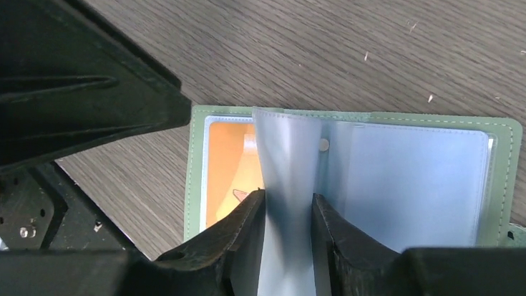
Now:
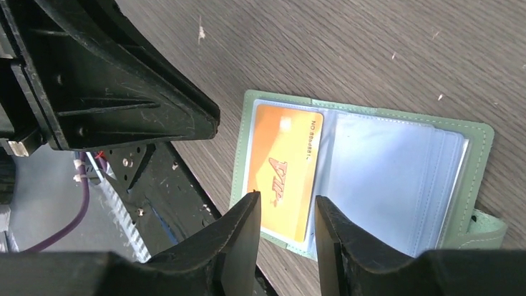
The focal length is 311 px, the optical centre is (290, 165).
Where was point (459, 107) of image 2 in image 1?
[455, 108]
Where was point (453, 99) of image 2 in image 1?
[446, 99]
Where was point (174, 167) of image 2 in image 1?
[97, 228]
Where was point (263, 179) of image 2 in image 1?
hidden
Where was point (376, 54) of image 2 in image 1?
[345, 57]
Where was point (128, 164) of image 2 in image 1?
[28, 234]
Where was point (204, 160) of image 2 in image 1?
[137, 214]
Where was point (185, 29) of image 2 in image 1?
hidden
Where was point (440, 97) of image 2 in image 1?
[430, 98]
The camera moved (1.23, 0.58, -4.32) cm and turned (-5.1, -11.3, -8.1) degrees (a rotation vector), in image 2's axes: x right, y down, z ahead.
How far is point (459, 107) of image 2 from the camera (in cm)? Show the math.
Same point in image 1: (455, 108)
Lens distortion: small
Corrected for the turn = (455, 108) rotated by (5.1, 11.3, 8.1) degrees = (558, 101)
Parallax in x = 558 − 459 = 99 px
Pixels from centre = 558 − 290 = 268 px
Depth = (focal length × move right − pixels from centre × move ahead) / parallax = (311 × 1.23 − 268 × (-4.32)) / 99 = (382.53 − (-1157.76)) / 99 = 1540.29 / 99 = 15.6 cm
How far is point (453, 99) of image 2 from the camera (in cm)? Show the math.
Same point in image 1: (446, 99)
Lens distortion: small
Corrected for the turn = (446, 99) rotated by (5.1, 11.3, 8.1) degrees = (549, 89)
Parallax in x = 549 − 453 = 96 px
Pixels from centre = 549 − 290 = 259 px
Depth = (focal length × move right − pixels from centre × move ahead) / parallax = (311 × 1.23 − 259 × (-4.32)) / 96 = (382.53 − (-1118.88)) / 96 = 1501.41 / 96 = 15.6 cm
